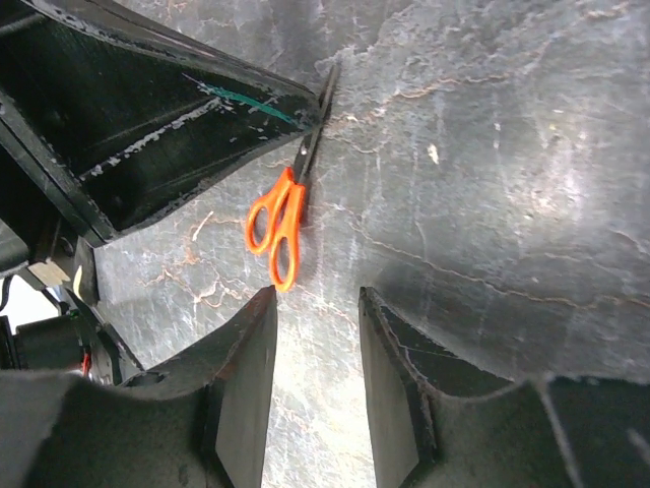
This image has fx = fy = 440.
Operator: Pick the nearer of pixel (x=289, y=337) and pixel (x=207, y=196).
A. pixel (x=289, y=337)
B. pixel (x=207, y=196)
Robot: A
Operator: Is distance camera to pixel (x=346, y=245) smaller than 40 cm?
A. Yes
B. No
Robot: A
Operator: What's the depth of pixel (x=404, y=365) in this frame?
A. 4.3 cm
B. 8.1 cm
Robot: B
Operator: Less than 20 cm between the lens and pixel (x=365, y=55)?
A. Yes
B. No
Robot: A
